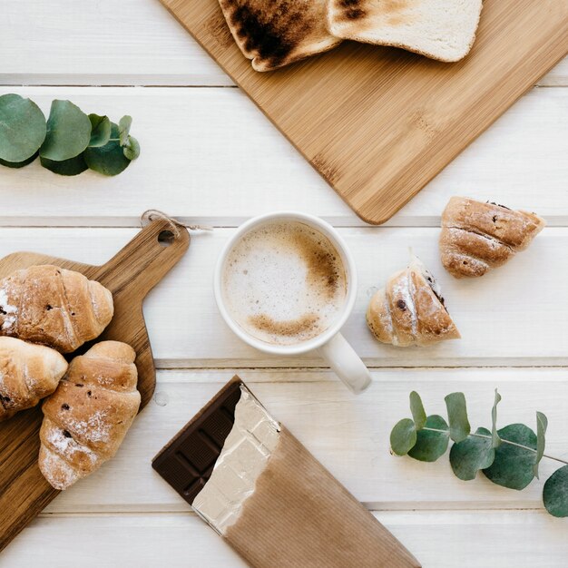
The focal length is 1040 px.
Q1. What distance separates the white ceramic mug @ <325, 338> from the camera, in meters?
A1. 0.635 m

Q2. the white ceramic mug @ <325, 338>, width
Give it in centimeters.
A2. 7.9 cm

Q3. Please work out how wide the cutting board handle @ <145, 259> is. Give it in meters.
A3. 0.032 m

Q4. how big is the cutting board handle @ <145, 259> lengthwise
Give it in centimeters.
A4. 6.4 cm

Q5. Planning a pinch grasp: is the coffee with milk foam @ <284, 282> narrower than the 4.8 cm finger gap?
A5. no

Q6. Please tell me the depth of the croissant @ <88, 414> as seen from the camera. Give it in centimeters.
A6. 64.6 cm

